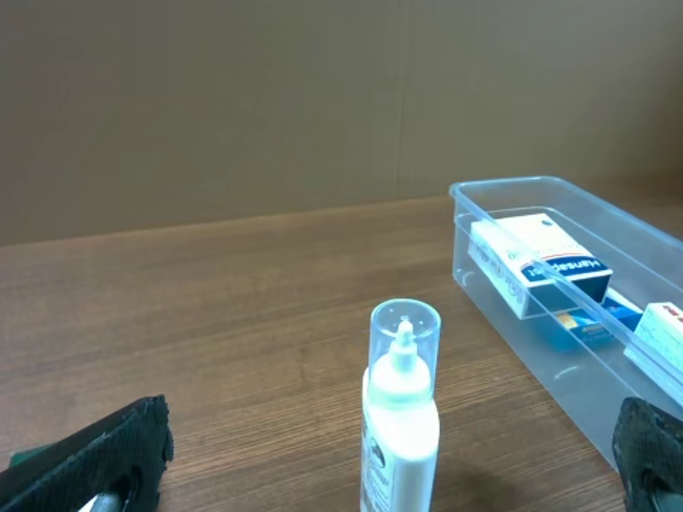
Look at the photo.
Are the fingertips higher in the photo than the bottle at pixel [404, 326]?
no
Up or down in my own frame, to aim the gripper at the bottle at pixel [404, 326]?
down
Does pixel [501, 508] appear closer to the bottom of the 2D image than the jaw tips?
yes
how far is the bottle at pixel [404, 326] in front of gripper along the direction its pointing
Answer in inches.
3.4
